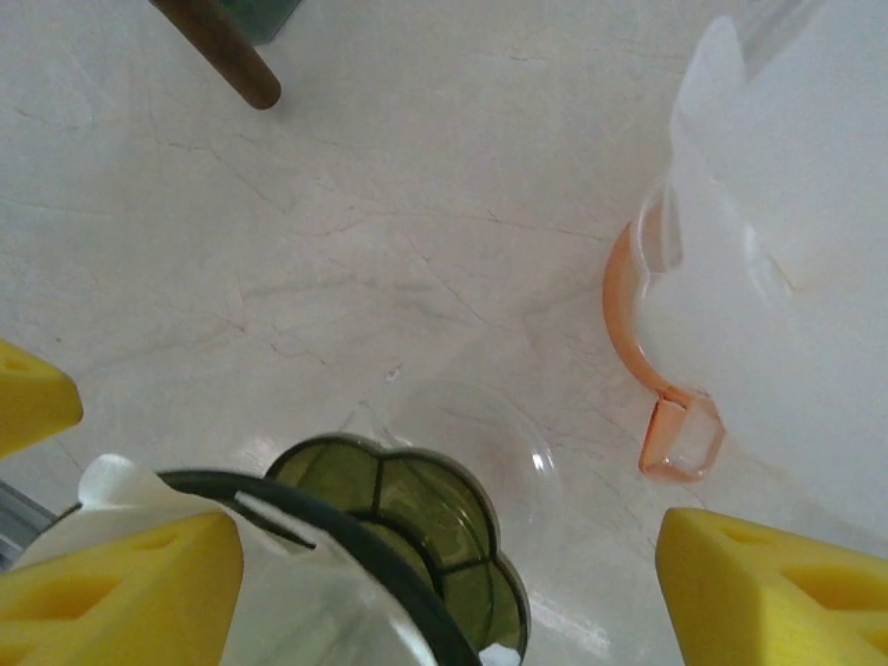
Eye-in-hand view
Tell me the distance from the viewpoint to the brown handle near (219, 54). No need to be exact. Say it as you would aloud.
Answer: twenty-four centimetres
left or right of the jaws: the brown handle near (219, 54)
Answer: left
